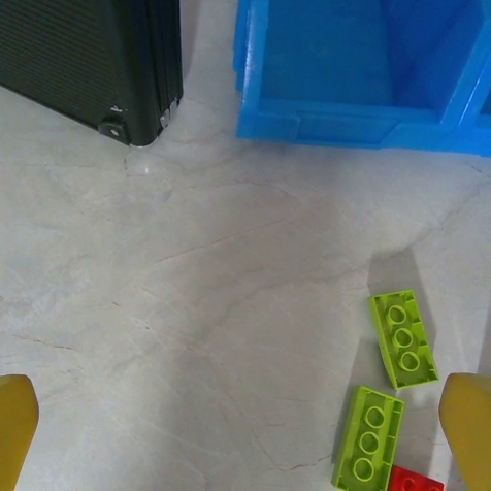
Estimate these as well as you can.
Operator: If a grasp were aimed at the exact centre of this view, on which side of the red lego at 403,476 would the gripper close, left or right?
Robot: left
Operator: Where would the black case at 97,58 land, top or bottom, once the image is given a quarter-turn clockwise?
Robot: top
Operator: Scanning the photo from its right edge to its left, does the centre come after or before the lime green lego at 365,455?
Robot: after
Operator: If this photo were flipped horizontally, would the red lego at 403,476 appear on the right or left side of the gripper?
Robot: left
